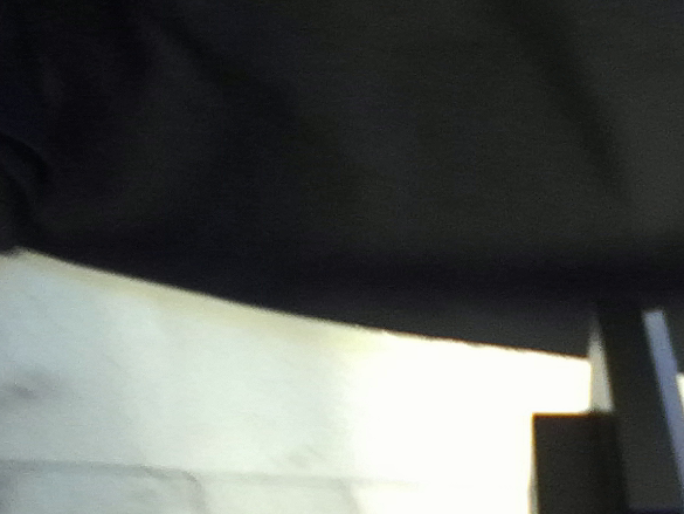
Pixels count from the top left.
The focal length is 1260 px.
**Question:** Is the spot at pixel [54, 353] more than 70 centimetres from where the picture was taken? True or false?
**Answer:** false

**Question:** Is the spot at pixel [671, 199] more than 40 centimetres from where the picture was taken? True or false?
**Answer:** false

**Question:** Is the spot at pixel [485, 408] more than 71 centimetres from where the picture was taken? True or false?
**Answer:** false

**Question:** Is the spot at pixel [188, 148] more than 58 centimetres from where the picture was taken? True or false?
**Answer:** false

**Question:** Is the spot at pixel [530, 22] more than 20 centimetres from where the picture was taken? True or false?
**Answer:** true

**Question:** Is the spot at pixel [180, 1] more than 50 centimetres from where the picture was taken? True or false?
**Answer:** false

